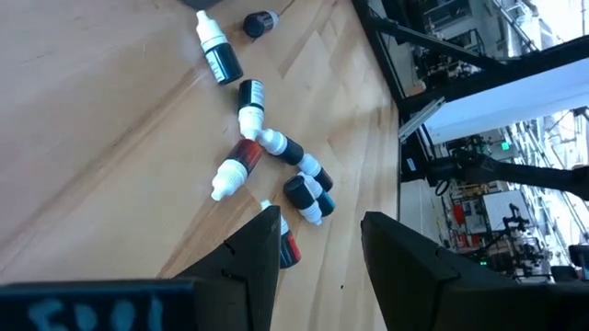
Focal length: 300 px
- At what distance from the camera does the surface at (289, 123) appear (mm)? Format: JSON
- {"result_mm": 270}
- Depth comparison between the fallen bottles @ (246, 154) and the surface at (283, 129): which is farther? Format: JSON
- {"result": "surface at (283, 129)"}
- Depth check: is the surface at (410, 107) in front of the surface at (50, 261) from the camera's point of view? Format: JSON
- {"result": false}
- Please give distance of the fallen bottles @ (246, 154) from the surface at (50, 261). Answer in mm. Format: JSON
- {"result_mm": 108}
- How much is the distance from the surface at (178, 104) to the surface at (531, 90) (mm)? Format: JSON
- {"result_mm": 4107}
- From where the camera stands, is the surface at (178, 104) or the surface at (561, 28) closer? Format: JSON
- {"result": "surface at (178, 104)"}
- Camera distance of the surface at (531, 90) (mm)? Format: JSON
- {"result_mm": 3218}
- So how far is the surface at (289, 123) from the surface at (283, 129) (mm)? Format: JSON
- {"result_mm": 13}
